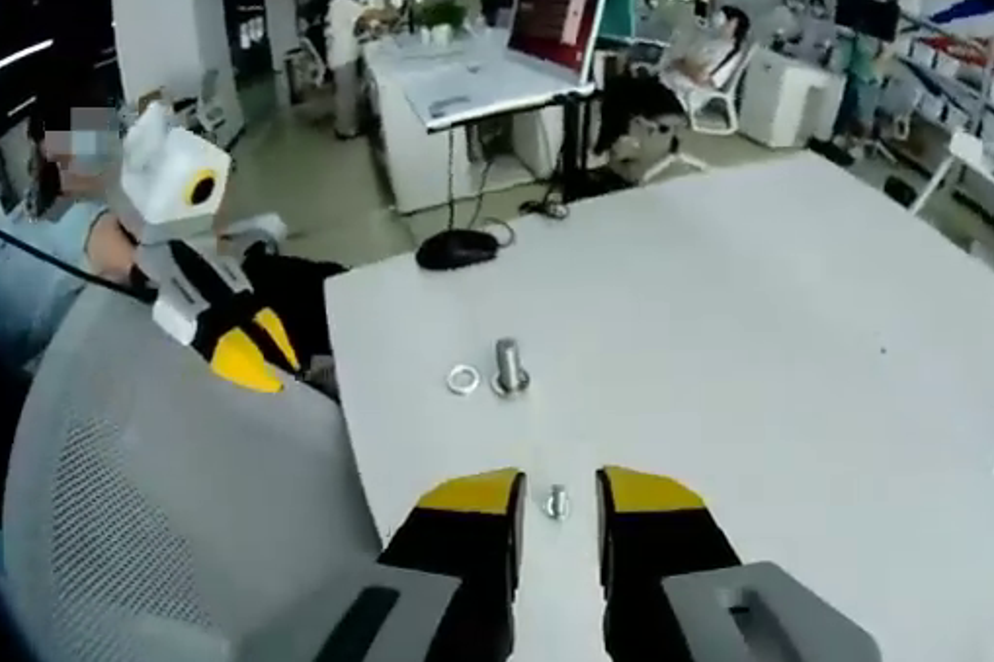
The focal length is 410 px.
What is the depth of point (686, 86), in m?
1.953
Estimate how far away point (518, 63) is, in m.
0.746
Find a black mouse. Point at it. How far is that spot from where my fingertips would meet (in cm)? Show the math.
Where the fingertips would meet: pixel (577, 458), depth ≈ 12.8 cm
Black mouse: pixel (450, 248), depth ≈ 53.1 cm
Forward = object depth - fingertip depth = 53.1 - 12.8 = 40.3 cm
Right of the fingertips ≈ -13.3 cm
Down from the fingertips ≈ -10.9 cm
Distance = sqrt(forward^2 + right^2 + down^2) = sqrt(40.3^2 + (-13.3)^2 + (-10.9)^2) = 43.8 cm
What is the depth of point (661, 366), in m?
0.416
